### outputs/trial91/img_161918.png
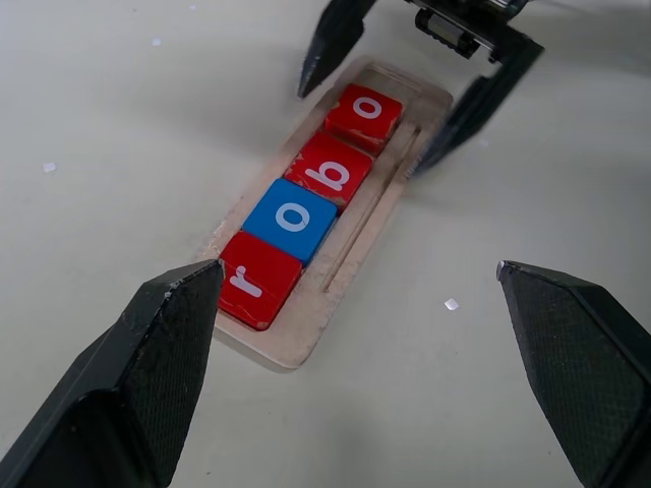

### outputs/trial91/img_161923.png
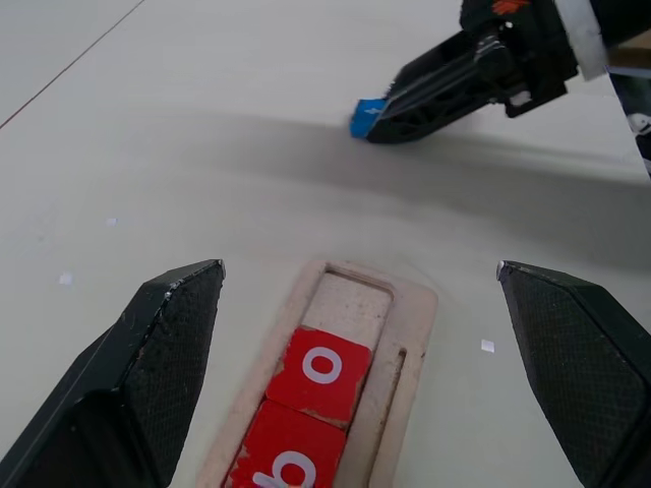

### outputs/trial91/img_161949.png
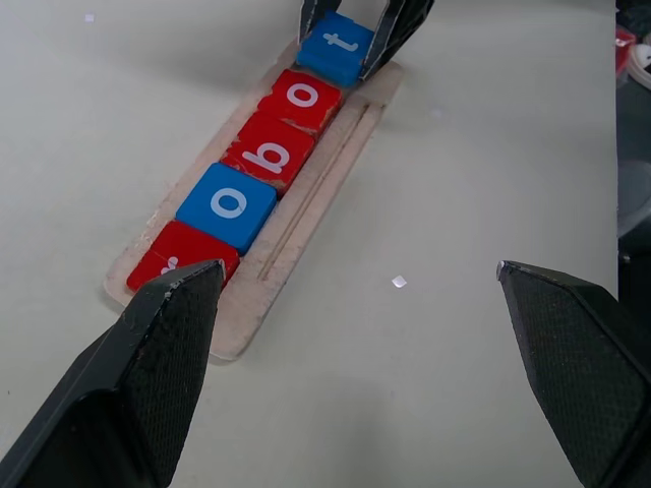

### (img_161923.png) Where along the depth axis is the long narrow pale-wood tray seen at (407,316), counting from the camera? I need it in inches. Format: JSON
{"answer_in": 6.6}

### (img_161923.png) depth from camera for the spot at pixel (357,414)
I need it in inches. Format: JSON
{"answer_in": 5.6}

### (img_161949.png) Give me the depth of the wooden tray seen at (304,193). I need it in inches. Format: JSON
{"answer_in": 6.8}

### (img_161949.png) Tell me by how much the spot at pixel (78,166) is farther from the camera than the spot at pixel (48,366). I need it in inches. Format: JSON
{"answer_in": 1.3}

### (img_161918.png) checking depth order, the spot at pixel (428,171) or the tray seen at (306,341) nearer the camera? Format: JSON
{"answer": "tray seen at (306,341)"}

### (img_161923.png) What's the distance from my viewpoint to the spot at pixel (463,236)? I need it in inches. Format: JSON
{"answer_in": 7.7}

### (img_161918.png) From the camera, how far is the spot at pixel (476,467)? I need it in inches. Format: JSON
{"answer_in": 5.6}

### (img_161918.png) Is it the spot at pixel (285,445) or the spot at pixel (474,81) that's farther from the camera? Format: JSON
{"answer": "spot at pixel (474,81)"}

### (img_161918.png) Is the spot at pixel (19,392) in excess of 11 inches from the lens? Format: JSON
{"answer": false}

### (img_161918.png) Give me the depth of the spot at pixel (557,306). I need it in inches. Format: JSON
{"answer_in": 3.1}

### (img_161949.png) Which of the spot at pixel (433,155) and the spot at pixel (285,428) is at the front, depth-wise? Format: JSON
{"answer": "spot at pixel (285,428)"}

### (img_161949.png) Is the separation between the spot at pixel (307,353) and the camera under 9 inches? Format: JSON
{"answer": true}

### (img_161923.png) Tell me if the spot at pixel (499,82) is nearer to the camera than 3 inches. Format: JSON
{"answer": false}

